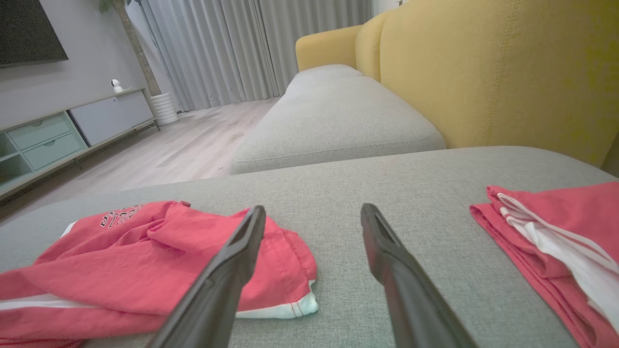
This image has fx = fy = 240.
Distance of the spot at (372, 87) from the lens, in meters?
1.003
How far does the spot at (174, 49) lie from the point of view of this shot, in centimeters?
322.1
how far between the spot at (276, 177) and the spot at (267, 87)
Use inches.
136.9
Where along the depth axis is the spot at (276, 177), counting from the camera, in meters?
0.389
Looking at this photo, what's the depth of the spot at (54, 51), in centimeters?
186.5
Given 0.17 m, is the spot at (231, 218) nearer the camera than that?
No.
